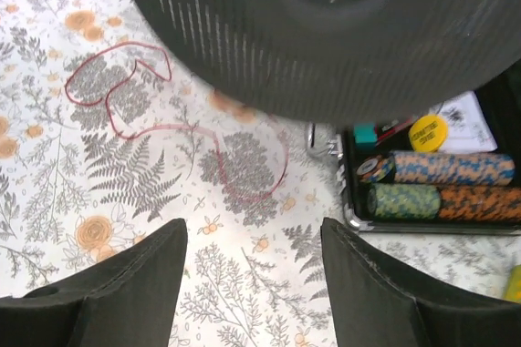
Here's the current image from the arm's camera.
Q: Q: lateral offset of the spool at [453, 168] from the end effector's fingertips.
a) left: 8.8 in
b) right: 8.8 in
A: b
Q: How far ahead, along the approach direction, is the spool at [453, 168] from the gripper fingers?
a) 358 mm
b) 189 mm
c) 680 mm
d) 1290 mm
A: b
